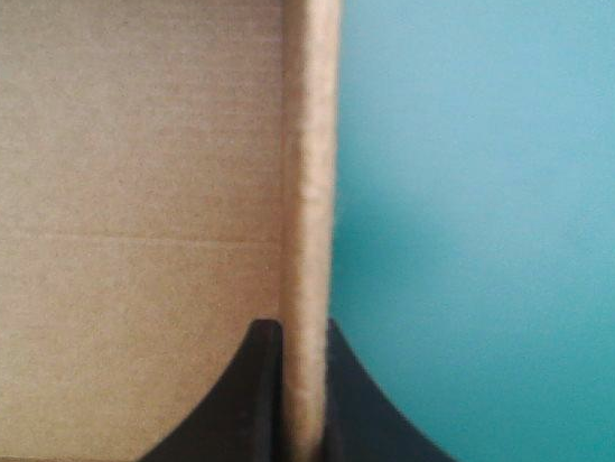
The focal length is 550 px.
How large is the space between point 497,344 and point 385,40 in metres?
0.106

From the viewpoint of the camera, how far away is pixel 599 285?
18.6 cm

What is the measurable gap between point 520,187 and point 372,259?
0.170 ft

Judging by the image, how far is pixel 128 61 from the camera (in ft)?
0.494

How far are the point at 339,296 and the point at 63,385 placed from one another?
0.094m

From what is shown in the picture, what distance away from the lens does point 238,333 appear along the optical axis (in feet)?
0.563

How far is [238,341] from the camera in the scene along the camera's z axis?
17.2 cm

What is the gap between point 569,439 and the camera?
197 mm

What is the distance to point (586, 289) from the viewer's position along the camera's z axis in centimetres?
18.6

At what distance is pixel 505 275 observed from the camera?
0.607 ft

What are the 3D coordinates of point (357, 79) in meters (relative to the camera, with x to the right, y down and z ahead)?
(0.016, -0.047, 0.171)

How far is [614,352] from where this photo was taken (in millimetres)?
190

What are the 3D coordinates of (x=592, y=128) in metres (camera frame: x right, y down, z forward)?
(0.088, -0.032, 0.175)

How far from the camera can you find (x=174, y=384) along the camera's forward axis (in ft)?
0.579

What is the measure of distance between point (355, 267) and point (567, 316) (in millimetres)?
71

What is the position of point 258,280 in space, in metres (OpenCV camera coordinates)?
(-0.015, 0.015, 0.166)

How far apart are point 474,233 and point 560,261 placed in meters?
0.029

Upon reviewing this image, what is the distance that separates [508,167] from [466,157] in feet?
0.044
